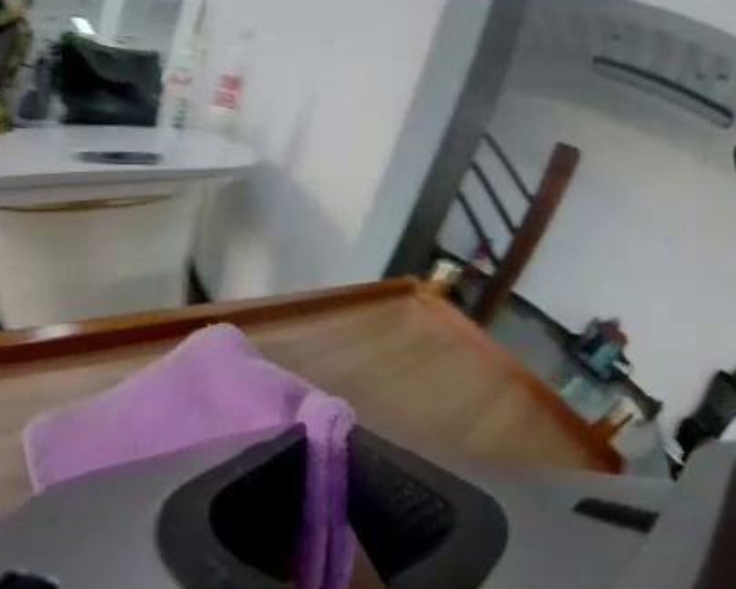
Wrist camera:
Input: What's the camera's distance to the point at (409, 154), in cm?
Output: Approximately 41.5 cm
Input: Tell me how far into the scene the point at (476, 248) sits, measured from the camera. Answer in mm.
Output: Approximately 2924 mm
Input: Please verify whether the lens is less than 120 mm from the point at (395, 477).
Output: Yes
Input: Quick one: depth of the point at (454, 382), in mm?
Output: Approximately 223 mm
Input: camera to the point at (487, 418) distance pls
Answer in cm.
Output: Approximately 20.1 cm
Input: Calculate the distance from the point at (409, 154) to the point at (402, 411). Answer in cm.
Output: Approximately 38.8 cm
